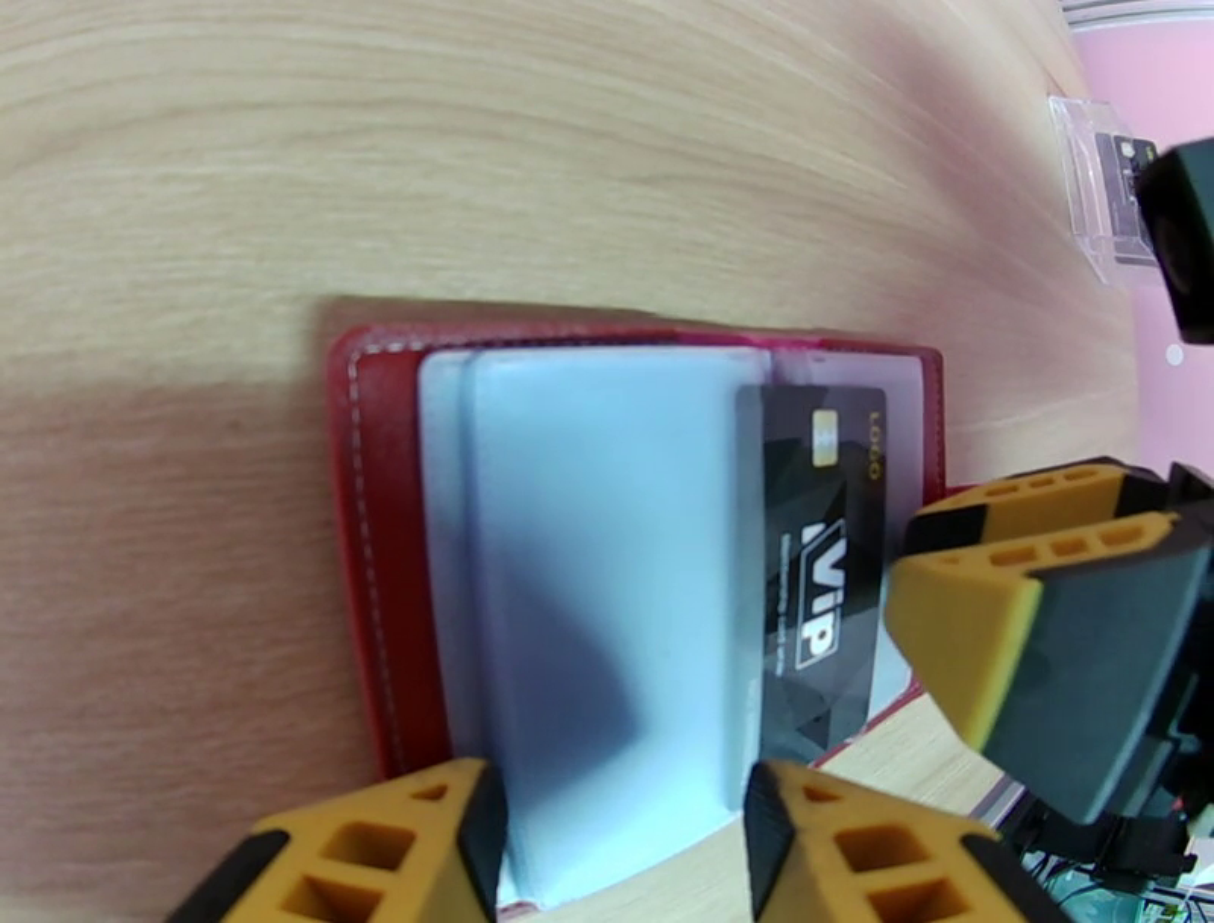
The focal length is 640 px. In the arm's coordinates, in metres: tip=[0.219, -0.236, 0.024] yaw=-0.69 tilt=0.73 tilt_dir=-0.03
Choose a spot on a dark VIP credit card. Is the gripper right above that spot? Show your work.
Dark VIP credit card: at (824, 434)
Where the gripper would land: (597, 766)
Offset right in the picture ≈ 0.054 m
Offset up in the picture ≈ 0.054 m
Picture right, in the arm's axes = (cos(yaw), sin(yaw)) = (cos(-0.69), sin(-0.69)) = (0.771, -0.637)
Picture up, in the arm's axes = (-sin(yaw), cos(yaw)) = (0.637, 0.771)
Move = offset right × picture right + offset up × picture up = 0.054 × (0.771, -0.637) + 0.054 × (0.637, 0.771) = (0.076, 0.007) m
Target = tip + move = (0.219, -0.236) + (0.076, 0.007) = (0.295, -0.229) m
Distance to move = √(0.076² + 0.007²) = 0.076 m
Lined up (within 0.02 m)? 0.076 ≥ 0.02, so no
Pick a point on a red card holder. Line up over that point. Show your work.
Red card holder: at (372, 360)
Where the gripper would land: (597, 766)
Offset right in the picture ≈ -0.033 m
Offset up in the picture ≈ 0.064 m
Picture right, in the arm's axes = (cos(yaw), sin(yaw)) = (cos(-0.69), sin(-0.69)) = (0.771, -0.637)
Picture up, in the arm's axes = (-sin(yaw), cos(yaw)) = (0.637, 0.771)
Move = offset right × picture right + offset up × picture up = -0.033 × (0.771, -0.637) + 0.064 × (0.637, 0.771) = (0.015, 0.070) m
Target = tip + move = (0.219, -0.236) + (0.015, 0.070) = (0.234, -0.166) m
Distance to move = √(0.015² + 0.070²) = 0.072 m
Lined up already (within 0.02 m)? 0.072 ≥ 0.02, so no
